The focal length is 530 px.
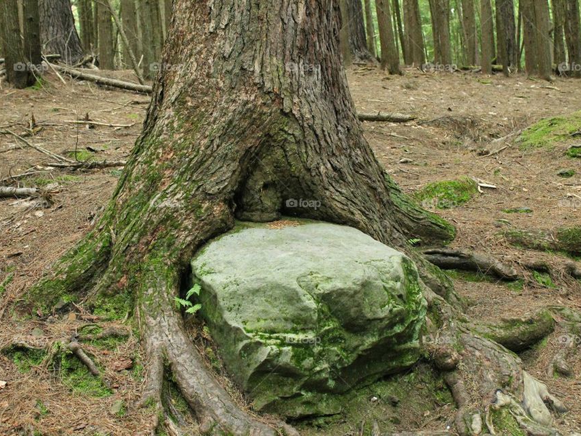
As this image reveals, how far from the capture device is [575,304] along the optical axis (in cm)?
507

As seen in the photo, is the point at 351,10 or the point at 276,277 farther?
the point at 351,10

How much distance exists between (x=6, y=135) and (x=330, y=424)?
692 centimetres

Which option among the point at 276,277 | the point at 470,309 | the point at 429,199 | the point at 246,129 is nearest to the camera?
the point at 276,277

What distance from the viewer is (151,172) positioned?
4.03 metres

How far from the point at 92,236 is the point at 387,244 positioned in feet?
8.07

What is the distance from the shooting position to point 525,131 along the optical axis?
9.47m

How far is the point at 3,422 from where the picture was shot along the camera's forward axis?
283 centimetres

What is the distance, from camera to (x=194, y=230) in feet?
12.9

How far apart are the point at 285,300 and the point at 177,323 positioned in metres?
0.78

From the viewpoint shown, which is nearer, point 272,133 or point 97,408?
point 97,408

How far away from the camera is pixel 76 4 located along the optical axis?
25212mm

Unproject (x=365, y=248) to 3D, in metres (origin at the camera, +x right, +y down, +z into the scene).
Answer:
(0.55, 0.22, 3.87)

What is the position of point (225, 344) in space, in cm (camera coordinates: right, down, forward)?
(-43, 83, 347)

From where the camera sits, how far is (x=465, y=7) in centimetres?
1677

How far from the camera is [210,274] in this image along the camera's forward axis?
11.8ft

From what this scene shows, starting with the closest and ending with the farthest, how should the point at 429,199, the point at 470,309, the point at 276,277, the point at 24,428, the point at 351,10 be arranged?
the point at 24,428, the point at 276,277, the point at 470,309, the point at 429,199, the point at 351,10

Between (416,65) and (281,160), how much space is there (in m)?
14.3

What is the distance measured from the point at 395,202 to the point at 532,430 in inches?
99.8

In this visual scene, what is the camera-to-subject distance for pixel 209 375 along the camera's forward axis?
3299mm

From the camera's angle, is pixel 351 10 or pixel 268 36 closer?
pixel 268 36

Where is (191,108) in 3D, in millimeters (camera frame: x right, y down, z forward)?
(-758, -839, 4054)

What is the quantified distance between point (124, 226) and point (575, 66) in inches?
681
